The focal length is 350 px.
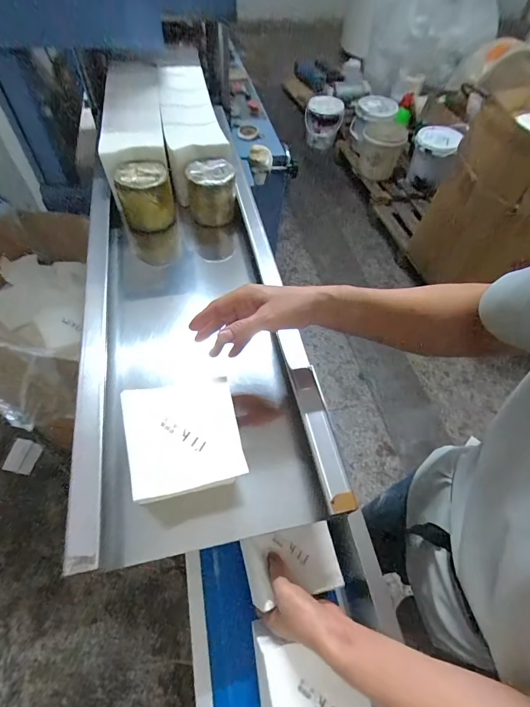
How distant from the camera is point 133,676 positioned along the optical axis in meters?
1.020

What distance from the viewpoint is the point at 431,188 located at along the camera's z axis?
2.215m

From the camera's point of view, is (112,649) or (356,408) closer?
(112,649)

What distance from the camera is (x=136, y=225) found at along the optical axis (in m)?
0.690

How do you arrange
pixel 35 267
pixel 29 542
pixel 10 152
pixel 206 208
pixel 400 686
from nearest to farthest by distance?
1. pixel 400 686
2. pixel 206 208
3. pixel 35 267
4. pixel 29 542
5. pixel 10 152

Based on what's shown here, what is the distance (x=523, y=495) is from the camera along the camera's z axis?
0.310 m

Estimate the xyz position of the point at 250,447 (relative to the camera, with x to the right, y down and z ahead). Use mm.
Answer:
(-26, 169, 626)

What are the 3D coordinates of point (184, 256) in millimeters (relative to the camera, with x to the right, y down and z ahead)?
(-179, -215, 775)

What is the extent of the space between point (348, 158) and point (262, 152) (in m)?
1.423

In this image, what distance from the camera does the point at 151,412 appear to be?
38.1 cm

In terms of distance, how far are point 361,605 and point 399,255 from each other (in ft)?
6.333

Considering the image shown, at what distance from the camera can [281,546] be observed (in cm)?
48.7

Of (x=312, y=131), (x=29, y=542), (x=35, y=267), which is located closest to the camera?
(x=35, y=267)

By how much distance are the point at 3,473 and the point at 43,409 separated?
2.508 feet

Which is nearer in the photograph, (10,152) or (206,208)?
(206,208)

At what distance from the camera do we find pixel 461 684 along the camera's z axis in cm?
30.8

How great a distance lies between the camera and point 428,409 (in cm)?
156.8

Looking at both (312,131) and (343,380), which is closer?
(343,380)

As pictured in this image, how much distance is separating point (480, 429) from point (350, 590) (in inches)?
51.39

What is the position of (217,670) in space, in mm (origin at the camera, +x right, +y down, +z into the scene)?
(-67, 442, 486)

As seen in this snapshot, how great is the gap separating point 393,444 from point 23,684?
142.0 cm

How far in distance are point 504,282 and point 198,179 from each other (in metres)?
0.524

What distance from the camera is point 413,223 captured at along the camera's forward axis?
1.923 m
